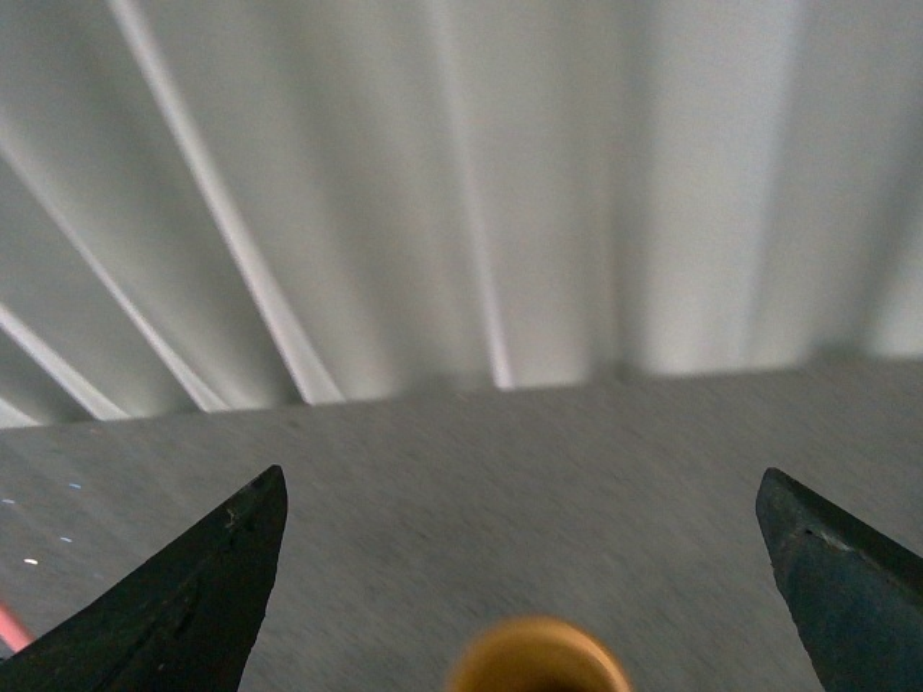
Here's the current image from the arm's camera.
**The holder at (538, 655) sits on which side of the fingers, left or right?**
Right.

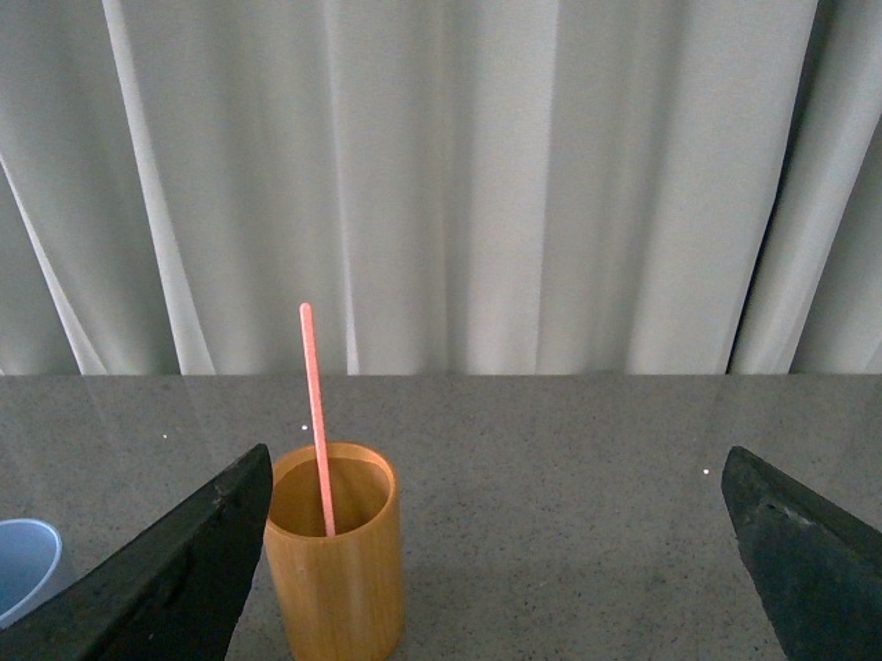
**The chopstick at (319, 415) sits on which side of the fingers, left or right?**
Left.

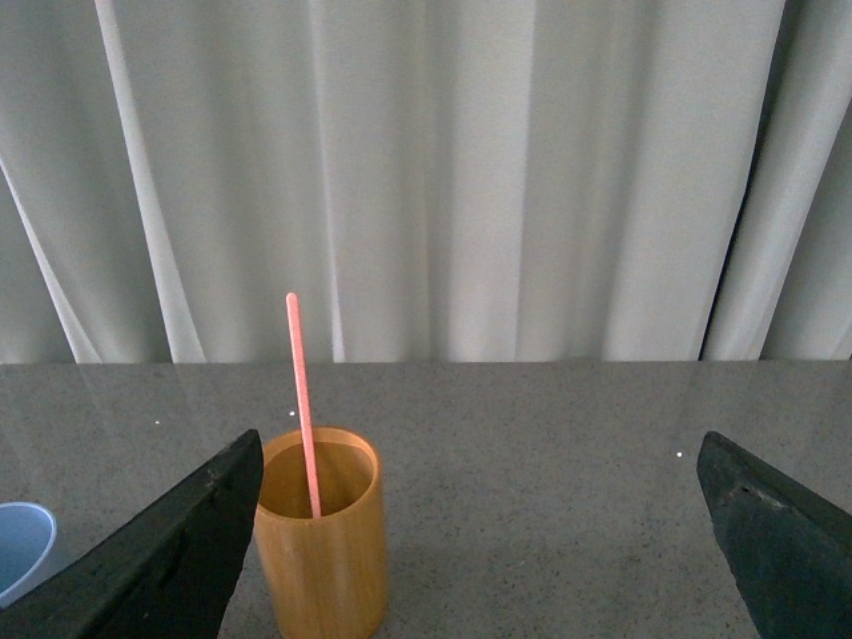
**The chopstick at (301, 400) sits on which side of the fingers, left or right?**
Left.

